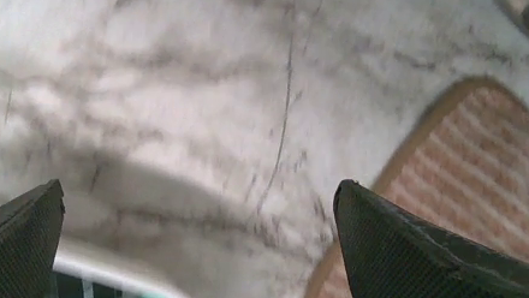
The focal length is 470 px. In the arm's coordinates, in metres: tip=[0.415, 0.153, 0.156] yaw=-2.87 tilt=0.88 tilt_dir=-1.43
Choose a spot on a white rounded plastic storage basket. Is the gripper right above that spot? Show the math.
White rounded plastic storage basket: at (78, 260)
Spot straight below the gripper: (162, 168)
Error right in the image ≈ -0.043 m
Error up in the image ≈ -0.039 m
Image right, in the arm's axes = (cos(yaw), sin(yaw)) = (cos(-2.87), sin(-2.87)) = (-0.963, -0.268)
Image up, in the arm's axes = (-sin(yaw), cos(yaw)) = (0.268, -0.963)
Move = error right × image right + error up × image up = -0.043 × (-0.963, -0.268) + (-0.039) × (0.268, -0.963) = (0.031, 0.049) m
Target = tip + move = (0.415, 0.153) + (0.031, 0.049) = (0.446, 0.202) m
Distance to move = √(0.031² + 0.049²) = 0.058 m
Lined up (within 0.02 m)? 0.058 ≥ 0.02, so no
